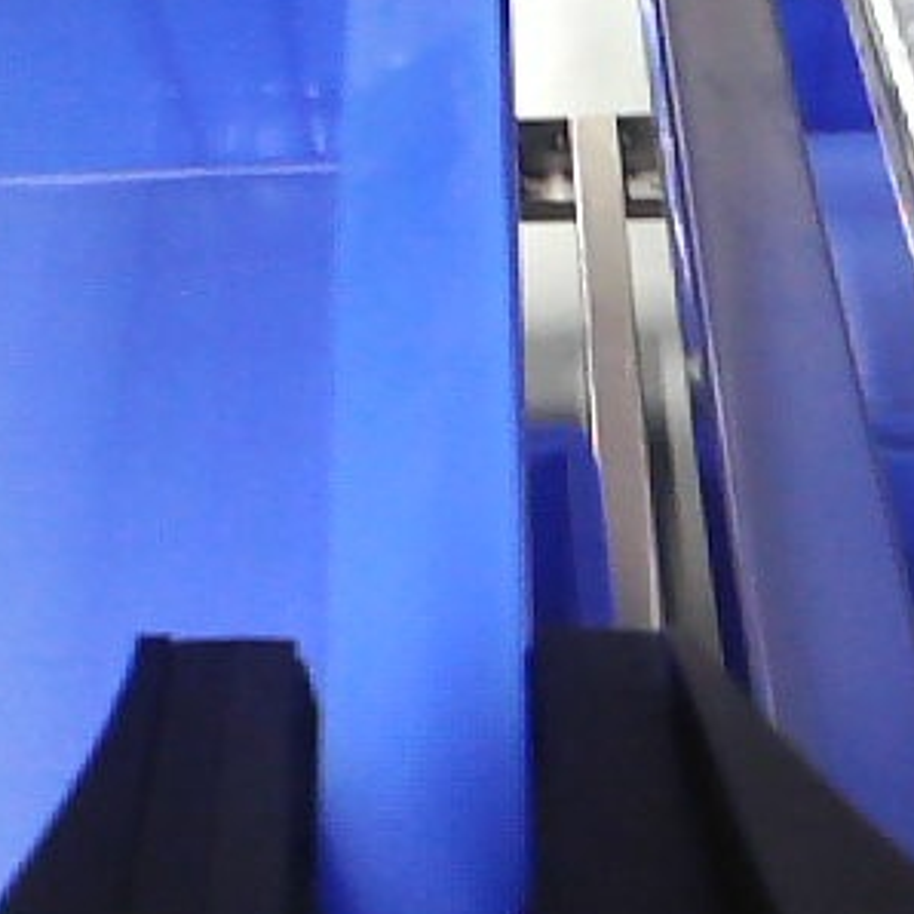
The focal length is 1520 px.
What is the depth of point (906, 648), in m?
0.32
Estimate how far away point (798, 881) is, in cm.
7.9
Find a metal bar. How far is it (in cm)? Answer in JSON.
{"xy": [841, 679], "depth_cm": 31.3}
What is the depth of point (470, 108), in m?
0.15
